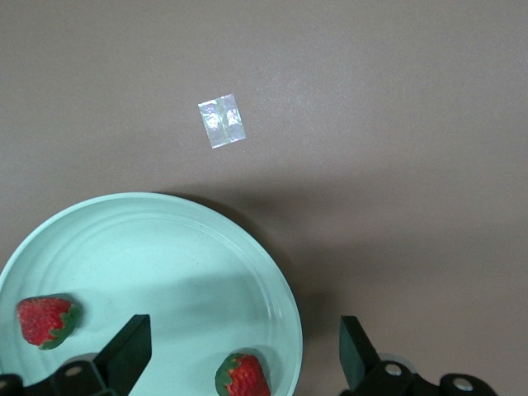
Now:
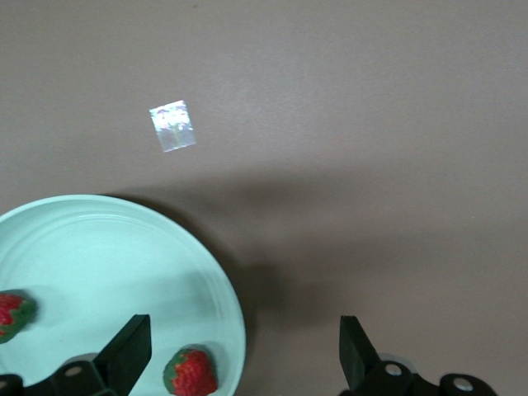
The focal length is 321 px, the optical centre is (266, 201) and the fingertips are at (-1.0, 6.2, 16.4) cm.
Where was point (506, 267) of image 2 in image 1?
out of view
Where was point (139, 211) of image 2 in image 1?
[189, 209]
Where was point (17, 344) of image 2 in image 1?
[63, 349]
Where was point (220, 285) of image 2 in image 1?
[273, 286]
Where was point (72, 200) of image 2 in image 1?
[122, 198]
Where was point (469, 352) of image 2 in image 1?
out of view
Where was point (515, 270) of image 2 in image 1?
out of view
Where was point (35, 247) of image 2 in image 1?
[82, 249]
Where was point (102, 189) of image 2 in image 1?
[149, 187]
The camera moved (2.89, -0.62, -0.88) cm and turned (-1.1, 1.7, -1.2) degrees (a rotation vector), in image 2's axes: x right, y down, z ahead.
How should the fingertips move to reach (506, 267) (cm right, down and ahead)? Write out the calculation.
In image 1: out of view, so can't triangulate
Depth by eye ≈ 23.7 cm
Right of the camera ≈ 17.9 cm
Down from the camera ≈ 5.0 cm
From the fingertips = (right, down, depth) - fingertips = (17.9, 5.0, 23.7) - (-1.0, 6.2, 16.4) = (18.9, -1.2, 7.3) cm
Is that point where the fingertips would close? no
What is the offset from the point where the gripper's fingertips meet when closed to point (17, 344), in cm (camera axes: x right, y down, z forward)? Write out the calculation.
In image 1: (63, 349)
Lens distortion: small
Without the rotation = (63, 349) rotated by (1.1, -1.7, 1.2) degrees = (48, 340)
Parallax in x = 48 - 17 = 31 px
Pixels from centre = 48 - 266 = -218 px
Depth = (focal length * move right - pixels from centre * move ahead) / parallax = (321 * 2.89 - (-218) * (-0.88)) / 31 = (927.69 - 191.84) / 31 = 735.85 / 31 = 23.7 cm
Right of the camera ≈ -18.6 cm
Down from the camera ≈ 10.7 cm
From the fingertips = (right, down, depth) - fingertips = (-18.6, 10.7, 23.7) - (-1.0, 6.2, 16.4) = (-17.6, 4.5, 7.3) cm
Is that point where the fingertips would close? no
